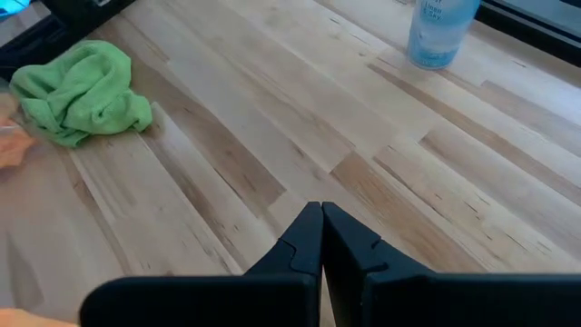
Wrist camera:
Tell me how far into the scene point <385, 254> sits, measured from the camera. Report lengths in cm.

6.7 centimetres

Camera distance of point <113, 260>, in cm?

32.1 centimetres

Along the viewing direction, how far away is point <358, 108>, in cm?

34.6 centimetres

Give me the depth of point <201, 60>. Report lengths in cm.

42.3 centimetres

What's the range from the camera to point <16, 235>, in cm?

35.5 centimetres

